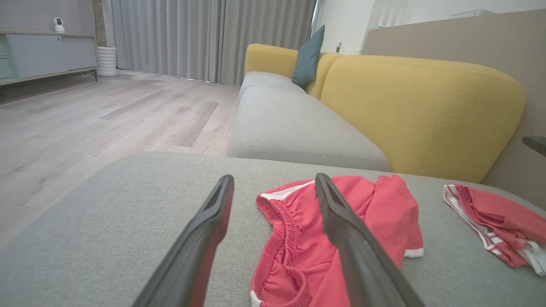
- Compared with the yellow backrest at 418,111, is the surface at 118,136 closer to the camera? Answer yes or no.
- no
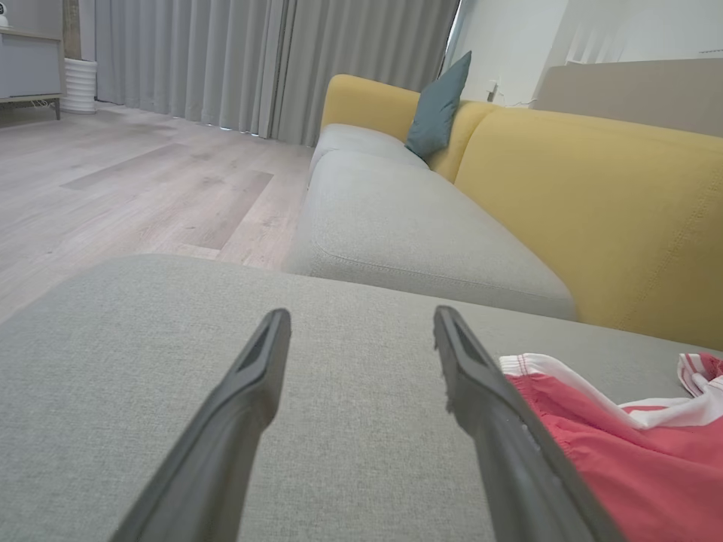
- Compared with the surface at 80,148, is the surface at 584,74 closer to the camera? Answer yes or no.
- yes
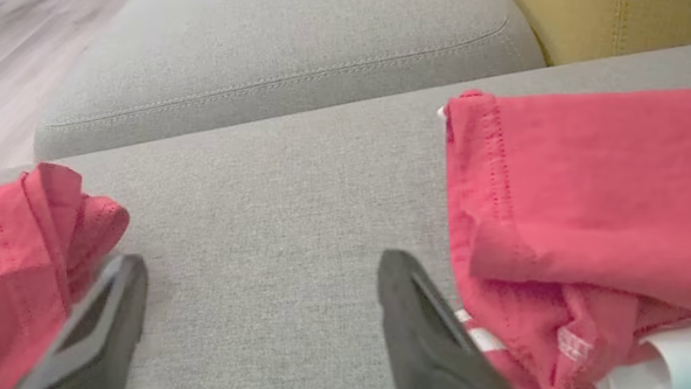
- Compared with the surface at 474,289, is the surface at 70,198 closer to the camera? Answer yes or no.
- no
